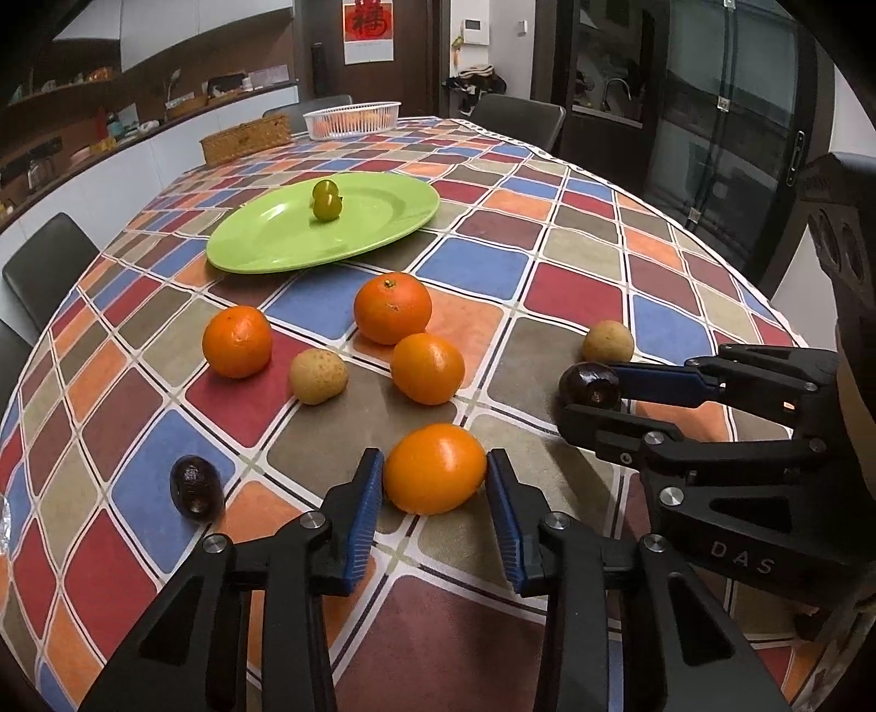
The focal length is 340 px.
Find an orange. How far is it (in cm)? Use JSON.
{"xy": [436, 469], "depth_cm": 10.4}
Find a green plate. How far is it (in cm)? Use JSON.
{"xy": [384, 219], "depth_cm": 27.1}
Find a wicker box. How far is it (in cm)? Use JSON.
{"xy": [247, 140], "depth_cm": 62.8}
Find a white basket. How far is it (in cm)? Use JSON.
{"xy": [352, 118], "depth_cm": 59.6}
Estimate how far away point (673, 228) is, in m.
0.318
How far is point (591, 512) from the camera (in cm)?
11.7
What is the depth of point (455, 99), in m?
1.674
